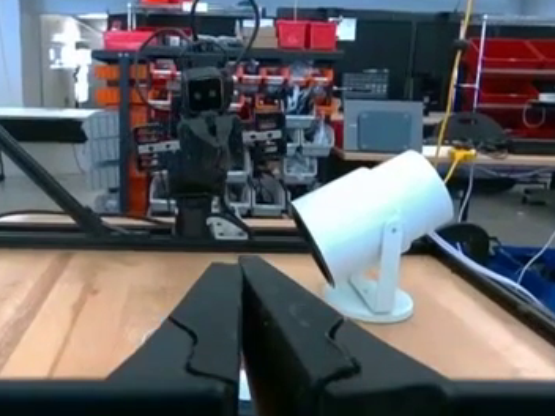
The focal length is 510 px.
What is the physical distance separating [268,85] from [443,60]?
2.485 m

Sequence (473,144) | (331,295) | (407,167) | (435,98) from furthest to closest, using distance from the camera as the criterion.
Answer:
1. (435,98)
2. (473,144)
3. (331,295)
4. (407,167)

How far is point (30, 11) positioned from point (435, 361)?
17.077 ft

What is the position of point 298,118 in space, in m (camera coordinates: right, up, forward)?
(0.084, 0.392, 2.277)

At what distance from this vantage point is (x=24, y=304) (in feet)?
1.788

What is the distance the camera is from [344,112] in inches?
92.74

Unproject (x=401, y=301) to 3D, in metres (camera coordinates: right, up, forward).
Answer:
(0.136, -0.106, 0.618)

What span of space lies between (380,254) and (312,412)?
0.514 metres

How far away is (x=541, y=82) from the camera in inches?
168.54

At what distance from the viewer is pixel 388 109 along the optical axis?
7.724 feet

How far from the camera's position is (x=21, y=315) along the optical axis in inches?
20.51

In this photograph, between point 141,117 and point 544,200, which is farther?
point 544,200

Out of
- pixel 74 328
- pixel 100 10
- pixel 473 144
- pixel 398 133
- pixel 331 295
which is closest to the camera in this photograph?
pixel 74 328

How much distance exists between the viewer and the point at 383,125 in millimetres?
2364

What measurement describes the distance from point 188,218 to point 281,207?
64.18 inches

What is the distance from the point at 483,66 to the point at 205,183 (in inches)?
156.85

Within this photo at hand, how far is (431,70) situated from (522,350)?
157.93 inches

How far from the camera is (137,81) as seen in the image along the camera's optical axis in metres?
2.389

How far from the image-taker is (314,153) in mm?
2273

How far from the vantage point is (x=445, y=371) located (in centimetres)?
50.7

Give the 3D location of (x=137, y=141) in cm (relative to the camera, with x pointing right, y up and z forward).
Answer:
(-16.9, 8.1, 59.9)

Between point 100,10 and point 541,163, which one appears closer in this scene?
point 541,163

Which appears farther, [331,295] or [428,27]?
[428,27]
